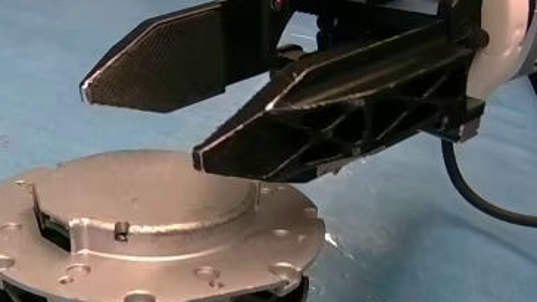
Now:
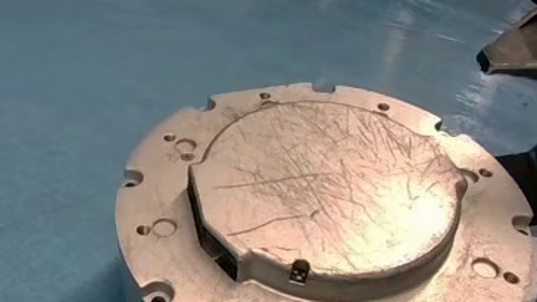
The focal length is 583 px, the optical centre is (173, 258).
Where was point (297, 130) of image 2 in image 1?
[101, 176]
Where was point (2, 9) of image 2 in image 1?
out of view
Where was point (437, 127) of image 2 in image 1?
hidden
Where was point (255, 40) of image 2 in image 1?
hidden
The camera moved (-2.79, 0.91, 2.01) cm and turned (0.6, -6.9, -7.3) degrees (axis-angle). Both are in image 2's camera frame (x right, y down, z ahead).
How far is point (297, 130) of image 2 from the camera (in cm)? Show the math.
In image 1: (101, 176)
Lens distortion: small
Without the rotation = (101, 176) rotated by (-0.6, 6.9, 7.3) degrees = (182, 179)
Parallax in x = 182 - 297 = -115 px
Pixels from centre = 182 - 173 = 9 px
Depth = (focal length × move right - pixels from centre × move ahead) / parallax = (583 × (-2.79) - 9 × 2.01) / (-115) = (-1626.57 - 18.09) / (-115) = -1644.66 / (-115) = 14.3 cm
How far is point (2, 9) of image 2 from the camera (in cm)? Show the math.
In image 1: out of view, so can't triangulate
Depth ≈ 32.0 cm
